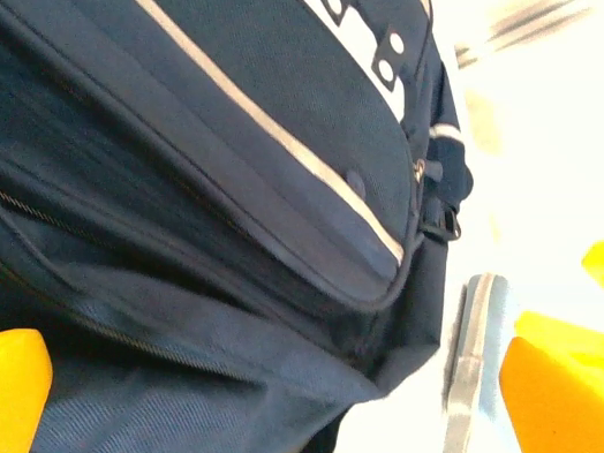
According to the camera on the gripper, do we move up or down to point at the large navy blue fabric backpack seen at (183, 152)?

Go up to aim at the large navy blue fabric backpack.

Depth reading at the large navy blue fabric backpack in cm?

I'd say 14.3 centimeters.

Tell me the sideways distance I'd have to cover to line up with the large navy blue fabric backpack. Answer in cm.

For the large navy blue fabric backpack: 3.0 centimeters to the left.

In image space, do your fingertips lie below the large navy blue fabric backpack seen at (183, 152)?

Yes.

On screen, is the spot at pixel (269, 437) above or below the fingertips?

The spot at pixel (269, 437) appears below the fingertips in the shot.

